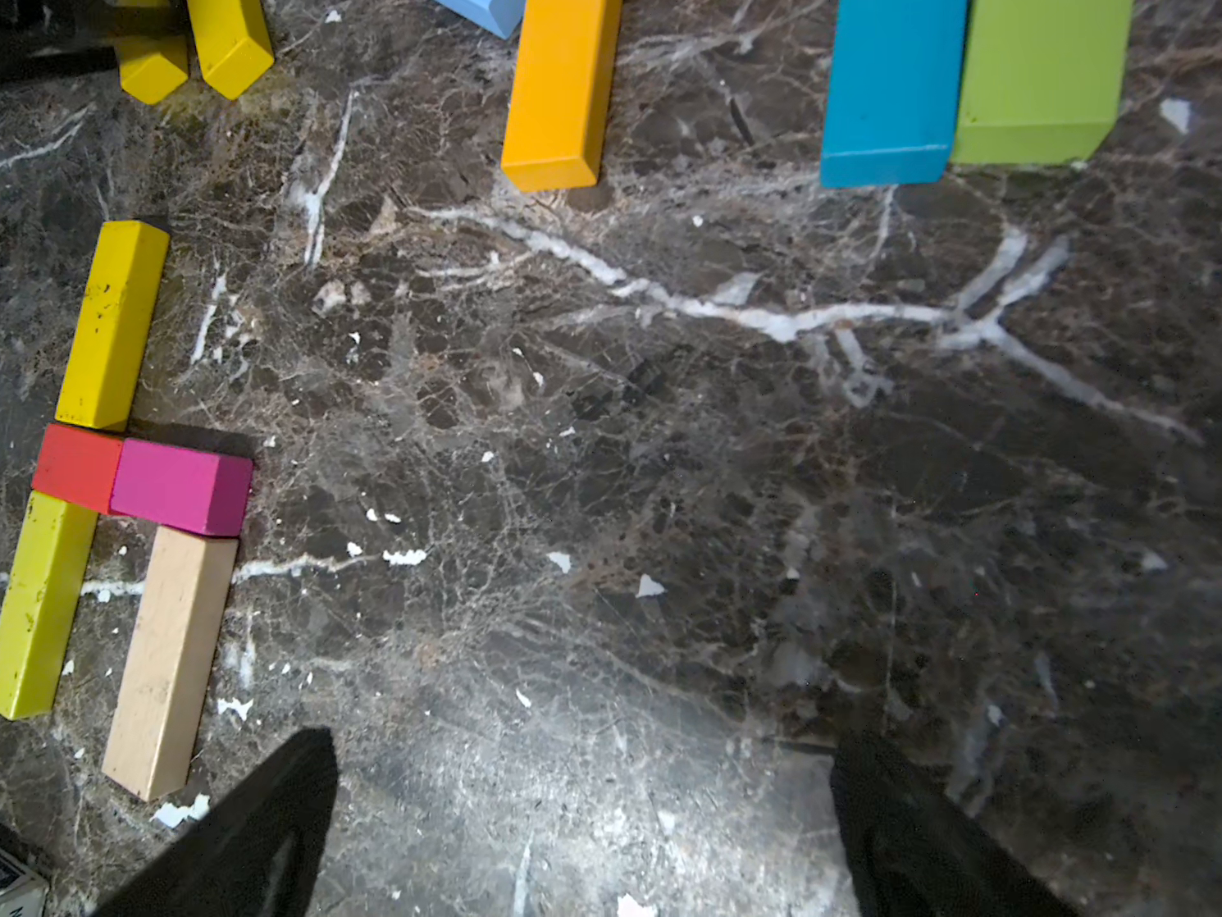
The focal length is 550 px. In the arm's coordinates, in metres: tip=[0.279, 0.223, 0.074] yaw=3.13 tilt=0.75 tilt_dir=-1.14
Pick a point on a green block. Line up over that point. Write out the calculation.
Green block: pixel (1041, 44)
Spot straight below the gripper: (667, 681)
Error right in the picture ≈ 0.095 m
Error up in the picture ≈ 0.140 m
Picture right, in the arm's axes = (cos(yaw), sin(yaw)) = (cos(3.13), sin(3.13)) = (-1.000, 0.012)
Picture up, in the arm's axes = (-sin(yaw), cos(yaw)) = (-0.012, -1.000)
Move = error right × picture right + error up × picture up = 0.095 × (-1.000, 0.012) + 0.140 × (-0.012, -1.000) = (-0.097, -0.139) m
New position = tip + move = (0.279, 0.223) + (-0.097, -0.139) = (0.182, 0.084) m
Distance to move = √((-0.097)² + (-0.139)²) = 0.169 m
Lined up before the move (within 0.02 m)? 0.169 ≥ 0.02, so no
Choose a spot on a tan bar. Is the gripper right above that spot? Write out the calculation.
Tan bar: pixel (171, 667)
Spot straight below the gripper: (667, 681)
Error right in the picture ≈ -0.183 m
Error up in the picture ≈ -0.008 m (measured parallel to the ground, though from here the point appears above the landing spot)
Picture right, in the arm's axes = (cos(yaw), sin(yaw)) = (cos(3.13), sin(3.13)) = (-1.000, 0.012)
Picture up, in the arm's axes = (-sin(yaw), cos(yaw)) = (-0.012, -1.000)
Move = error right × picture right + error up × picture up = -0.183 × (-1.000, 0.012) + (-0.008) × (-0.012, -1.000) = (0.183, 0.006) m
New position = tip + move = (0.279, 0.223) + (0.183, 0.006) = (0.462, 0.229) m
Distance to move = √(0.183² + 0.006²) = 0.183 m
Lined up (within 0.02 m)? 0.183 ≥ 0.02, so no
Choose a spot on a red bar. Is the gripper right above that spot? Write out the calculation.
Red bar: pixel (77, 468)
Spot straight below the gripper: (667, 681)
Error right in the picture ≈ -0.256 m
Error up in the picture ≈ 0.064 m
Picture right, in the arm's axes = (cos(yaw), sin(yaw)) = (cos(3.13), sin(3.13)) = (-1.000, 0.012)
Picture up, in the arm's axes = (-sin(yaw), cos(yaw)) = (-0.012, -1.000)
Move = error right × picture right + error up × picture up = -0.256 × (-1.000, 0.012) + 0.064 × (-0.012, -1.000) = (0.255, -0.067) m
New position = tip + move = (0.279, 0.223) + (0.255, -0.067) = (0.534, 0.156) m
Distance to move = √(0.255² + (-0.067)²) = 0.264 m
Lined up (within 0.02 m)? 0.264 ≥ 0.02, so no
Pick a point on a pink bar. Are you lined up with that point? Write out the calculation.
Pink bar: pixel (184, 487)
Spot straight below the gripper: (667, 681)
Error right in the picture ≈ -0.185 m
Error up in the picture ≈ 0.054 m
Picture right, in the arm's axes = (cos(yaw), sin(yaw)) = (cos(3.13), sin(3.13)) = (-1.000, 0.012)
Picture up, in the arm's axes = (-sin(yaw), cos(yaw)) = (-0.012, -1.000)
Move = error right × picture right + error up × picture up = -0.185 × (-1.000, 0.012) + 0.054 × (-0.012, -1.000) = (0.184, -0.056) m
New position = tip + move = (0.279, 0.223) + (0.184, -0.056) = (0.463, 0.167) m
Distance to move = √(0.184² + (-0.056)²) = 0.192 m
Lined up (within 0.02 m)? 0.192 ≥ 0.02, so no
